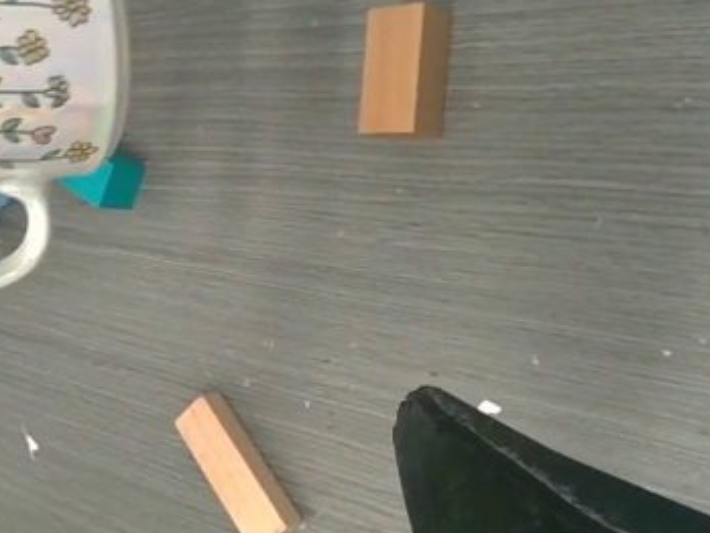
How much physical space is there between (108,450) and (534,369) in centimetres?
23.6

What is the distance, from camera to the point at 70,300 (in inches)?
18.94

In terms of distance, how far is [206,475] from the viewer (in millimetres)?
413

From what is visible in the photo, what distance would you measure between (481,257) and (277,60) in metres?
0.134

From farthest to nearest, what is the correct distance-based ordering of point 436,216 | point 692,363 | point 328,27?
point 328,27, point 436,216, point 692,363

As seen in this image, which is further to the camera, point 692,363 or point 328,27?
point 328,27

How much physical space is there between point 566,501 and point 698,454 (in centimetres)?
25.1

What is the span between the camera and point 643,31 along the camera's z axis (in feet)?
1.111

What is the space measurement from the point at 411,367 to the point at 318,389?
0.152ft

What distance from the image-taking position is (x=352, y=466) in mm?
391

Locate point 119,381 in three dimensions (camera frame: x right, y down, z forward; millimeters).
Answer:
(-127, 62, 462)

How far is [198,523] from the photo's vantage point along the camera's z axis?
17.01 inches

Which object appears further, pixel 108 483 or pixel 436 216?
pixel 108 483

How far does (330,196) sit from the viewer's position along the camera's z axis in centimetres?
39.9

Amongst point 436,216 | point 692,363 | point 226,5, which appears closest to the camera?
point 692,363

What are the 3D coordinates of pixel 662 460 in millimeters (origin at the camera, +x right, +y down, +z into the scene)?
(103, 68, 333)

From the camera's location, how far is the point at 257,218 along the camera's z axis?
1.374 feet

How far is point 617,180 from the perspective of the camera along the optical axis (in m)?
0.342

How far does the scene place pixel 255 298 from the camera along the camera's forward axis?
41.8 centimetres

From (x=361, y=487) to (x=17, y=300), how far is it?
247 mm

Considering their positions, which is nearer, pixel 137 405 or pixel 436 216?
pixel 436 216

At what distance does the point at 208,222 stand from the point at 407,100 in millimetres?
127

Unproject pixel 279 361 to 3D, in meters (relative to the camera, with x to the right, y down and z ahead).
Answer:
(-0.036, 0.044, 0.411)
